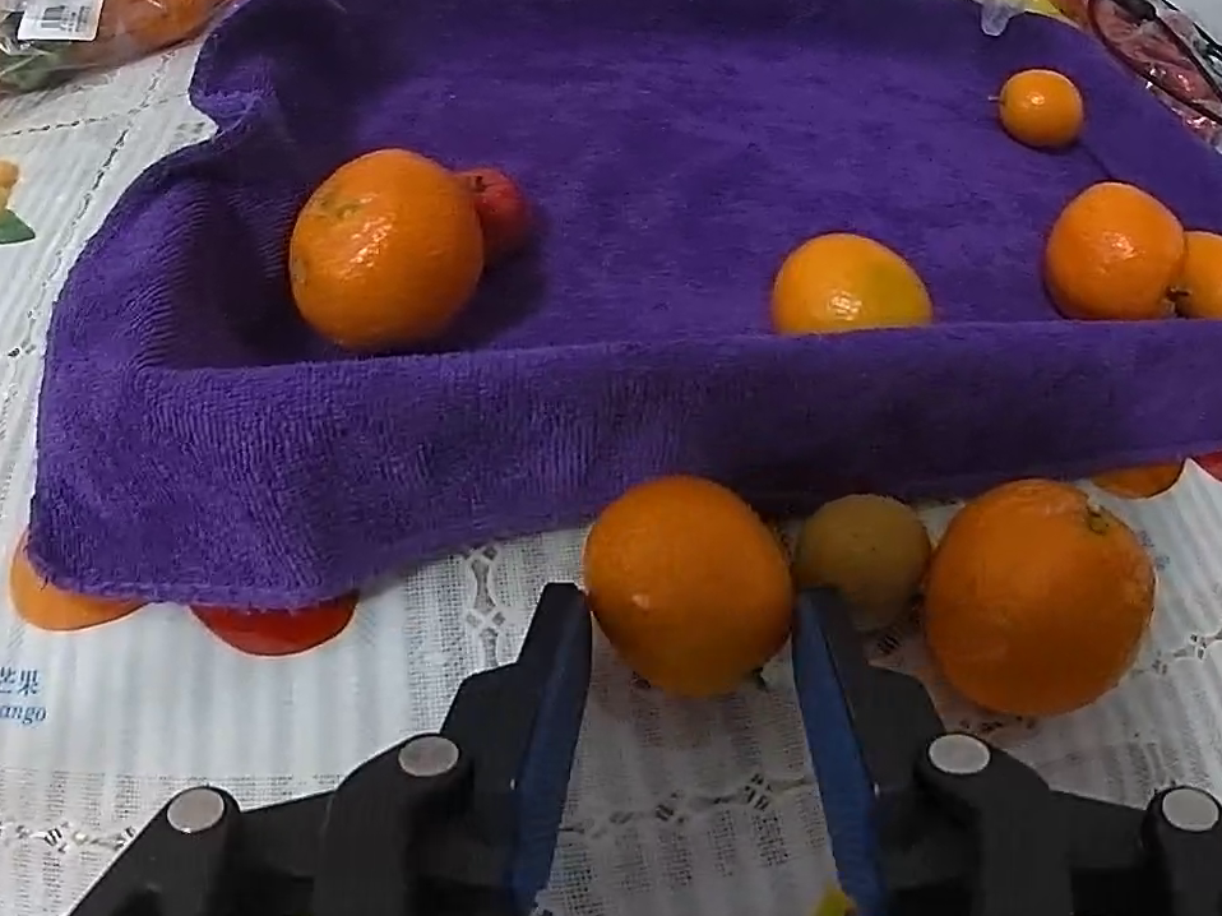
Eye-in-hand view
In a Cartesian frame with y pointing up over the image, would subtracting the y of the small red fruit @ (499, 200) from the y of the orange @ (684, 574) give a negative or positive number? Negative
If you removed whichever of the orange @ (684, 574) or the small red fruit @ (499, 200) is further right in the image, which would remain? The small red fruit
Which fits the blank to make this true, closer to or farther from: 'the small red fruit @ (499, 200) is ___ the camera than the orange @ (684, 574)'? Farther from
